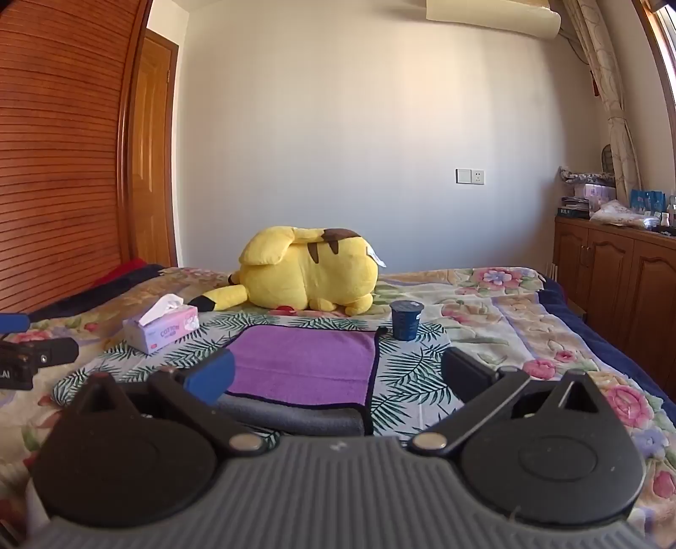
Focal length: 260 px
How far do you reckon the wooden door at (154, 148) is from the point at (341, 391) in metres? Digits only.

2.62

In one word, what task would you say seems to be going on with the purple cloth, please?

Folding

the depth at the point at (372, 142) in metres? Digits only.

1.74

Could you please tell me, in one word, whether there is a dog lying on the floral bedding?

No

Is the wooden door at (154, 148) in excess of 4.4 meters from the lens? (yes/no)

No.

Camera distance of the point at (341, 391) in metres? Digits only.

0.37

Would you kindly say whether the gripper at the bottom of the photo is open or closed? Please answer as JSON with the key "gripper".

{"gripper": "open"}

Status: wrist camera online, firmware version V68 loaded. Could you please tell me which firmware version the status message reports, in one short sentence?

The firmware version is V68.

